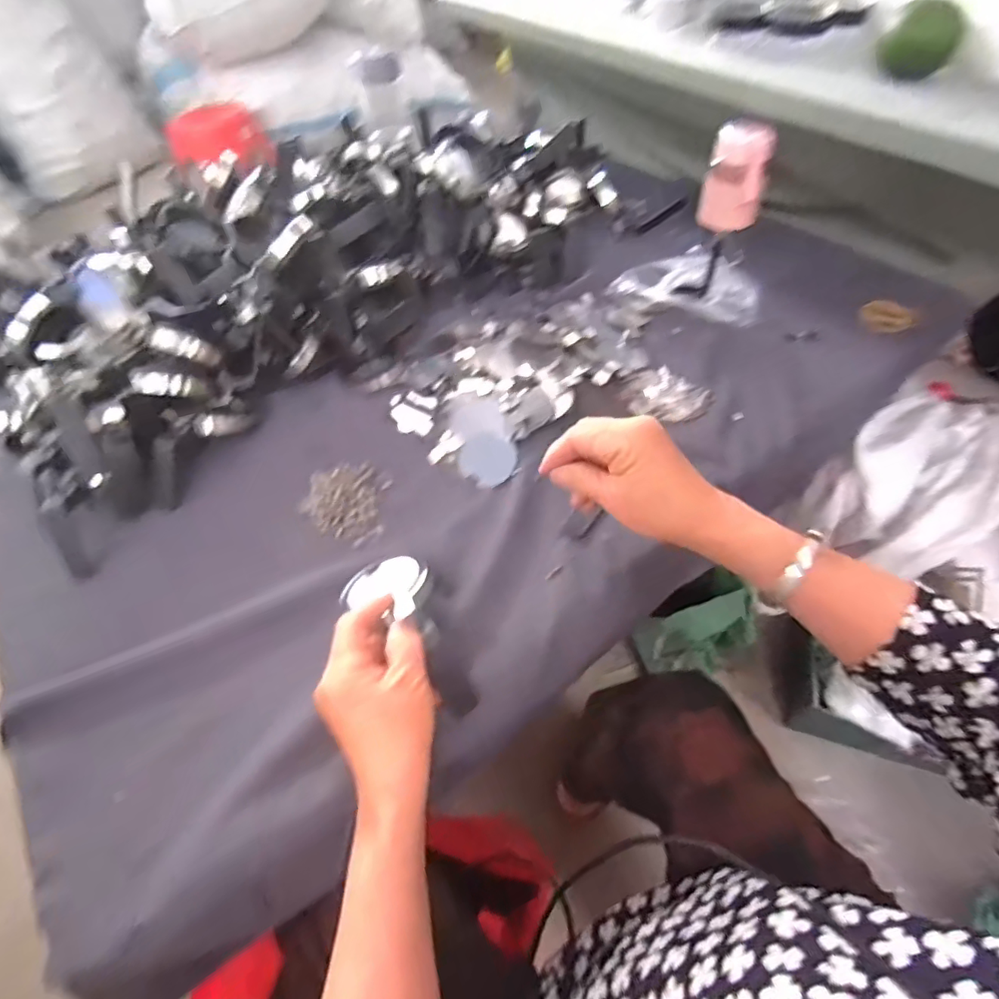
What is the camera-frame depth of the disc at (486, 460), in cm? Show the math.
Edge pixels: (456, 460), (518, 460)
Real size across the view ≈ 5.9 cm
Apparent size = 518 - 456 = 62 px
Focal length ≈ 550 px
Depth = focal length * real size / apparent size = 550 * 5.9 / 62 = 52.3 cm
